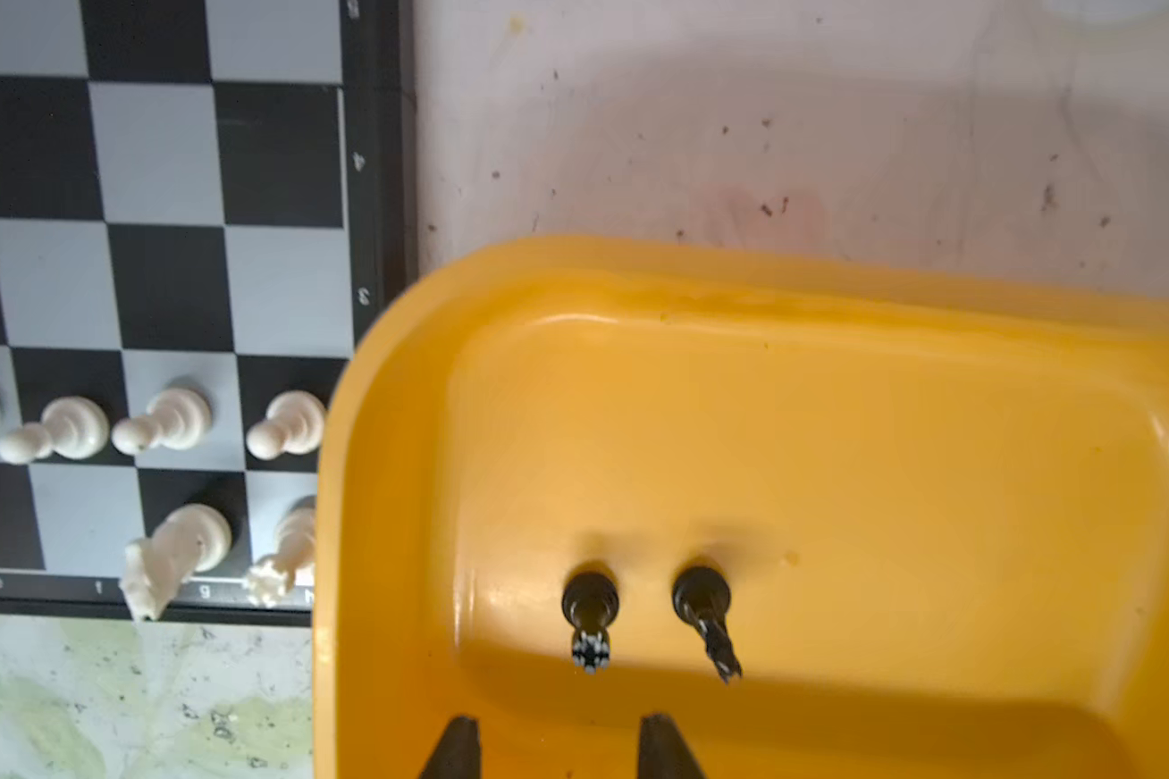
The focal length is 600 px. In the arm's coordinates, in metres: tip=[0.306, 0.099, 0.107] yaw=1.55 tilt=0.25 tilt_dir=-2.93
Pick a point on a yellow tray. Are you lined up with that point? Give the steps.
Yellow tray: pixel (924, 490)
Going straight down, the gripper lands at: (569, 508)
Gap right in the picture ≈ 0.107 m
Gap up in the picture ≈ 0.006 m
Picture right, in the arm's axes = (cos(yaw), sin(yaw)) = (cos(1.55), sin(1.55)) = (0.021, 1.000)
Picture up, in the arm's axes = (-sin(yaw), cos(yaw)) = (-1.000, 0.021)
Move = gap right · picture right + gap up · picture up = 0.107 · (0.021, 1.000) + 0.006 · (-1.000, 0.021) = (-0.004, 0.107) m
New position = tip + move = (0.306, 0.099) + (-0.004, 0.107) = (0.302, 0.206) m
Length of the move = √((-0.004)² + 0.107²) = 0.107 m
Lined up (within 0.02 m)? 0.107 ≥ 0.02, so no
